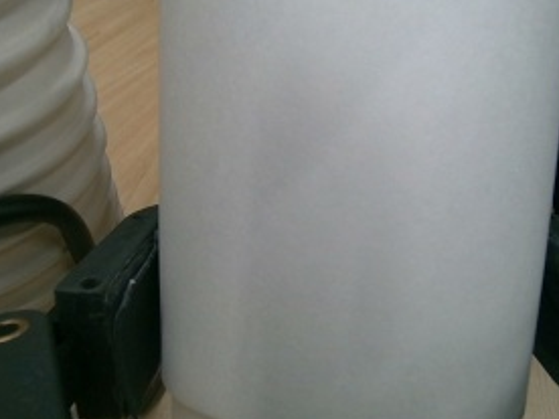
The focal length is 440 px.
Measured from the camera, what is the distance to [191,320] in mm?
69

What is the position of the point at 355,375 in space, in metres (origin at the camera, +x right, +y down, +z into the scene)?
(0.010, 0.023, 0.060)

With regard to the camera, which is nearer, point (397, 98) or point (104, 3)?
point (397, 98)

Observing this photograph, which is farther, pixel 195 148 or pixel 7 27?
pixel 7 27

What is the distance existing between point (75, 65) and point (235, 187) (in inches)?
2.82

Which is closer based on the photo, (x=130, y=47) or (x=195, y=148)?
(x=195, y=148)

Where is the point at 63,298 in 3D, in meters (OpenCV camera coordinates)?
(-0.032, 0.013, 0.067)

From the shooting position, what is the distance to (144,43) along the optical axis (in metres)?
0.413

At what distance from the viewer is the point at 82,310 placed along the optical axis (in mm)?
66

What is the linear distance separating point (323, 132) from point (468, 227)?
0.075 feet

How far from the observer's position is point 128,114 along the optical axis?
0.331 meters

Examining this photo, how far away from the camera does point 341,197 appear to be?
5.6 centimetres

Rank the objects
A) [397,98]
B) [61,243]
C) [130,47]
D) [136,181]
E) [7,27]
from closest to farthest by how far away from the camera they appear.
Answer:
[397,98]
[7,27]
[61,243]
[136,181]
[130,47]

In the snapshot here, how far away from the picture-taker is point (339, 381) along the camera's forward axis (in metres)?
0.060

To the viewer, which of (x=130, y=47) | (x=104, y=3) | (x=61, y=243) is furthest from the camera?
(x=104, y=3)

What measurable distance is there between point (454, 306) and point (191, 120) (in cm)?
4.5

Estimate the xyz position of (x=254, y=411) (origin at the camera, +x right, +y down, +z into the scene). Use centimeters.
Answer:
(-0.4, 2.9, 6.4)

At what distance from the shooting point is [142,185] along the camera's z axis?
28.1 cm

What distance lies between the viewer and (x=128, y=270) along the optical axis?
7.3cm

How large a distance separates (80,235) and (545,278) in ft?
0.338

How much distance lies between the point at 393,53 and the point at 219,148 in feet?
0.085

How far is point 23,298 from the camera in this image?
118 millimetres

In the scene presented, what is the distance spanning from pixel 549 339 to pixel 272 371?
0.158 feet
